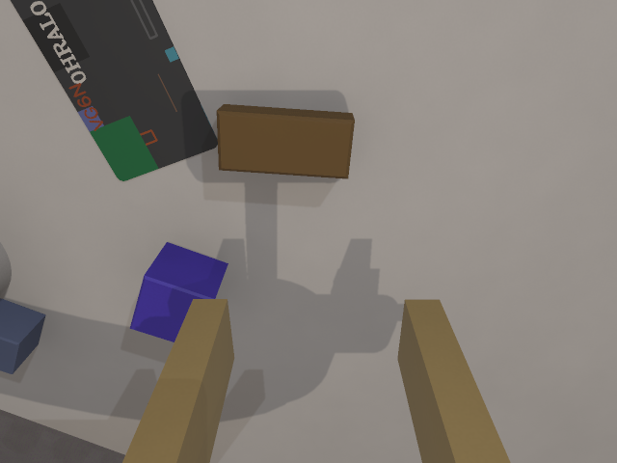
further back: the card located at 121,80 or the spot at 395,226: The spot at 395,226.
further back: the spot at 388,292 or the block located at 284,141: The spot at 388,292.
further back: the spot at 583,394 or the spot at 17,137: The spot at 583,394.
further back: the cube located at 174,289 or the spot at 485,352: The spot at 485,352.
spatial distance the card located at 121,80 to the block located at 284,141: 77mm.
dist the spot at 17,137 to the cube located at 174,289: 103mm.
